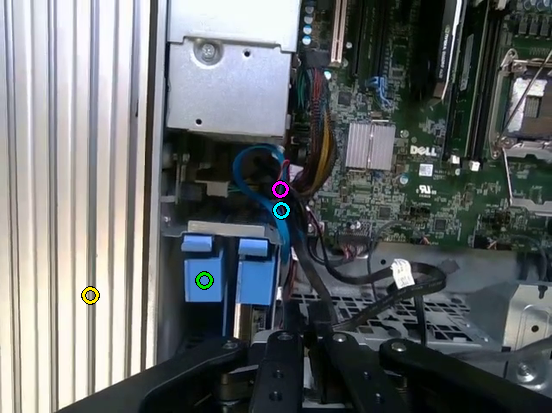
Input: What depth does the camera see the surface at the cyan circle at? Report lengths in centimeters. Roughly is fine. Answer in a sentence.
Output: The camera is separated from the surface at the cyan circle by 25 cm.
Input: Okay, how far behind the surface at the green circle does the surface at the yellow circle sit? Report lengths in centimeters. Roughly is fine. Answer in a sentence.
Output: The distance from the camera to the surface at the yellow circle exceeds that to the surface at the green circle by 16 cm.
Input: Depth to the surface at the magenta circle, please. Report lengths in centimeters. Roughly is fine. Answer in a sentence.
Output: The range from the camera to the surface at the magenta circle is 24 cm.
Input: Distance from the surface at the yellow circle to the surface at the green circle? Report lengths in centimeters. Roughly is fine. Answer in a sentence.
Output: The surface at the green circle and the surface at the yellow circle are 23 cm apart.
